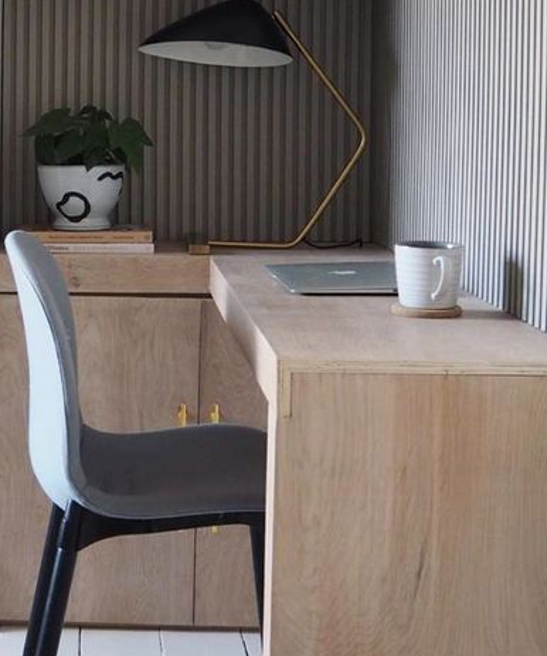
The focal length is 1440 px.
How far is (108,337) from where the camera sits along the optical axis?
305 centimetres

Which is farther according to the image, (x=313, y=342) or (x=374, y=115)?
(x=374, y=115)

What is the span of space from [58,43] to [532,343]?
1688 mm

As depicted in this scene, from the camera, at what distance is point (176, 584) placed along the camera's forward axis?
3.13 meters

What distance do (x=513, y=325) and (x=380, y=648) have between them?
57 centimetres

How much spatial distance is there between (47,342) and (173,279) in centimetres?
91

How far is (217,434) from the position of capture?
2.56 meters

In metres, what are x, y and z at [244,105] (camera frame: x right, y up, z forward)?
(-0.07, 0.53, 3.41)

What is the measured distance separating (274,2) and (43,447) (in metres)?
1.49

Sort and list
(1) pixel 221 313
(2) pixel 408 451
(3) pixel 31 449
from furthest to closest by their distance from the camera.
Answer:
1. (1) pixel 221 313
2. (3) pixel 31 449
3. (2) pixel 408 451

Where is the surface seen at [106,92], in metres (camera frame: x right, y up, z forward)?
(-0.40, 0.56, 3.38)

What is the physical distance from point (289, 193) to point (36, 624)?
1263 millimetres

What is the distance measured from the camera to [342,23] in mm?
3389

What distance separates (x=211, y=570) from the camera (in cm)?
313

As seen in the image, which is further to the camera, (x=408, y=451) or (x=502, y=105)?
(x=502, y=105)

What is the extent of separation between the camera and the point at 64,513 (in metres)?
2.26

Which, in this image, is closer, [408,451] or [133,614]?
[408,451]

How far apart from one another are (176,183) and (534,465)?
170 centimetres

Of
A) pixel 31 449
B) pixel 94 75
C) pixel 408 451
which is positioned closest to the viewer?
pixel 408 451

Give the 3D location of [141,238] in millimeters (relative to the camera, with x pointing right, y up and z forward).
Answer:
(-284, 191, 3069)

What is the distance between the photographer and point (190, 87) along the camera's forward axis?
134 inches

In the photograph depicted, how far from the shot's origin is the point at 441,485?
192cm

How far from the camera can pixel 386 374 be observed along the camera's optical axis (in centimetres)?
190
